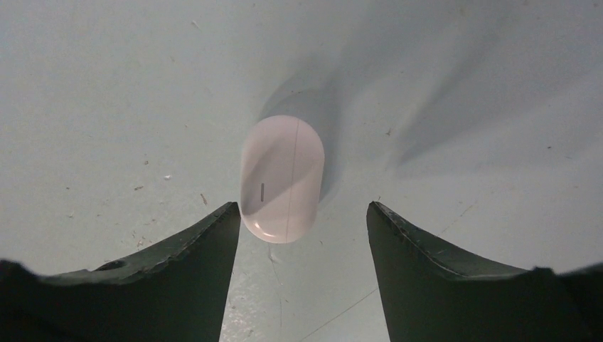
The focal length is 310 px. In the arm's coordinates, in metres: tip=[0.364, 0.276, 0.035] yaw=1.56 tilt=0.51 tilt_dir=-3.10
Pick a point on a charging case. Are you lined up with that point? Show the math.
Charging case: at (282, 179)
Where the gripper would land: (302, 207)
Error right in the picture ≈ -0.009 m
Error up in the picture ≈ 0.016 m
Picture right, in the arm's axes = (cos(yaw), sin(yaw)) = (cos(1.56), sin(1.56)) = (0.011, 1.000)
Picture up, in the arm's axes = (-sin(yaw), cos(yaw)) = (-1.000, 0.011)
Move = error right × picture right + error up × picture up = -0.009 × (0.011, 1.000) + 0.016 × (-1.000, 0.011) = (-0.016, -0.009) m
Target = tip + move = (0.364, 0.276) + (-0.016, -0.009) = (0.348, 0.267) m
Length of the move = √((-0.016)² + (-0.009)²) = 0.018 m
Lined up (within 0.02 m)? 0.018 < 0.02, so yes
